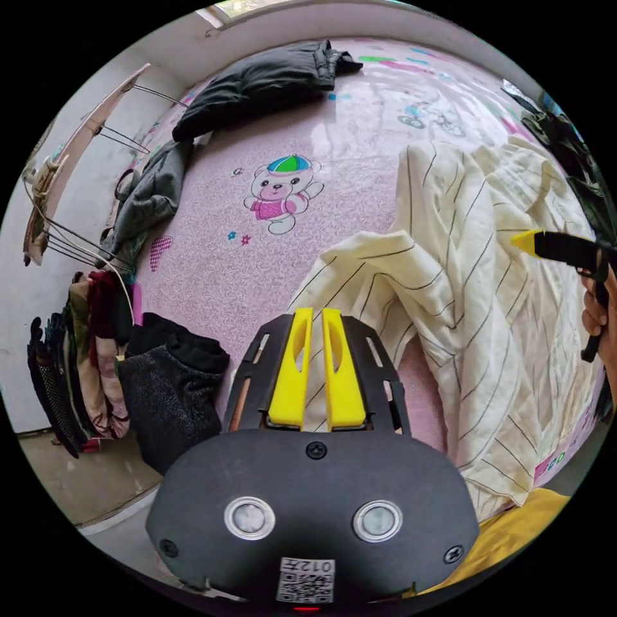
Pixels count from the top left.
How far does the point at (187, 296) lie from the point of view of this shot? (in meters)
0.225 m.
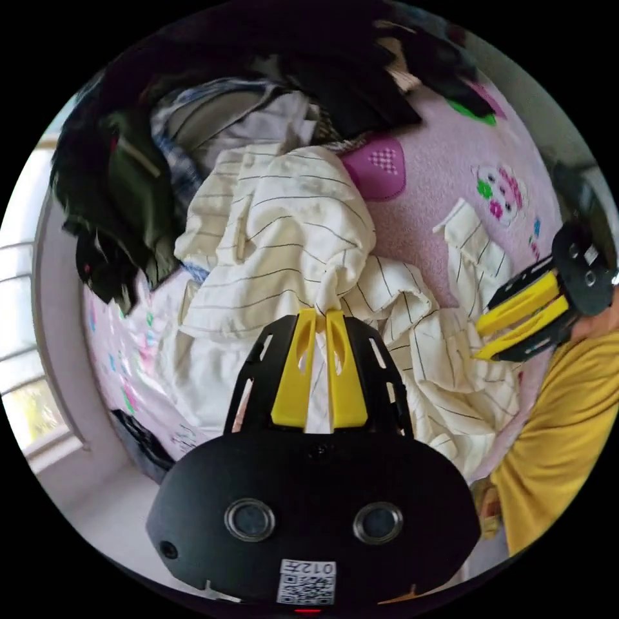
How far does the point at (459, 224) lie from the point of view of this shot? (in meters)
0.138 m.
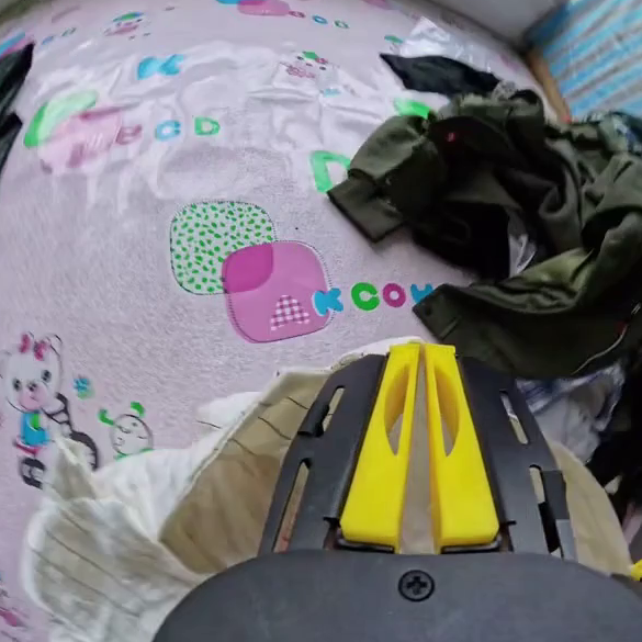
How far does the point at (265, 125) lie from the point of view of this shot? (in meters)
0.391 m.
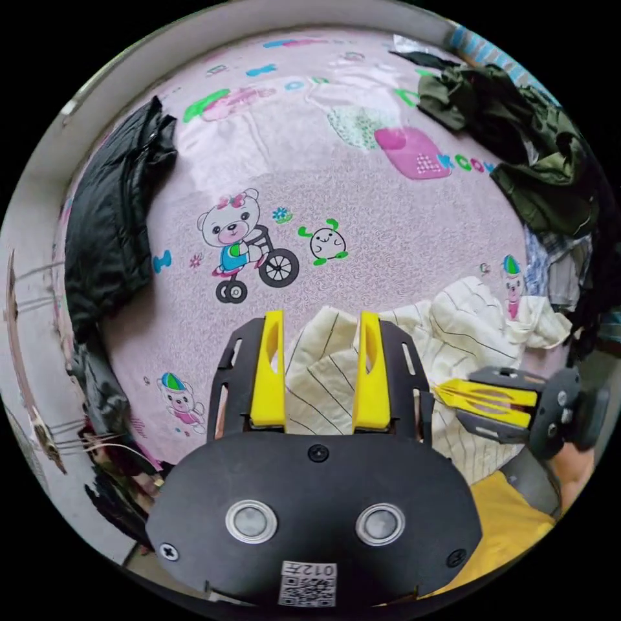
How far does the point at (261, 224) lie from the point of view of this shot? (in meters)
0.203 m.
